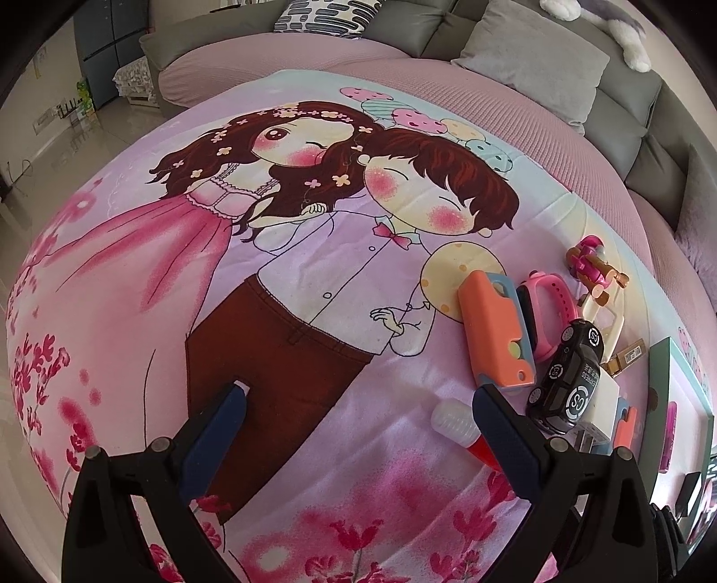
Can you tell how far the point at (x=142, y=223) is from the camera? 15.3 centimeters
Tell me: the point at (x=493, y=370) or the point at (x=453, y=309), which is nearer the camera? the point at (x=493, y=370)
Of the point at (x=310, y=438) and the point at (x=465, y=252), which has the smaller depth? the point at (x=310, y=438)
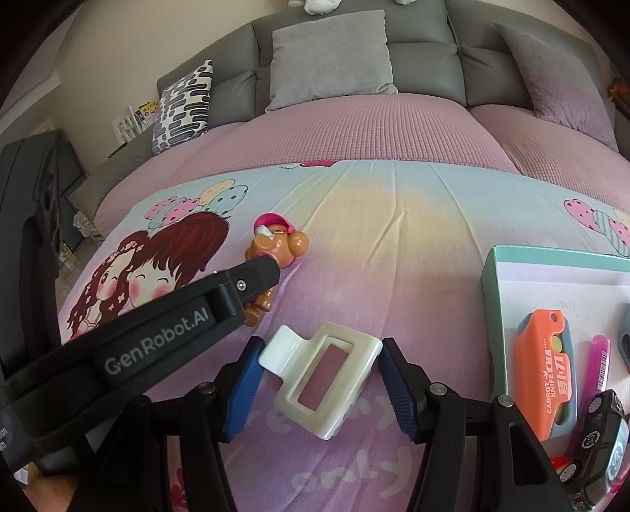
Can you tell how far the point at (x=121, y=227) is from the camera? 35.8 centimeters
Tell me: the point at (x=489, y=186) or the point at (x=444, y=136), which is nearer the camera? the point at (x=489, y=186)
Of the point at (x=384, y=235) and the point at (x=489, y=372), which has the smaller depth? the point at (x=489, y=372)
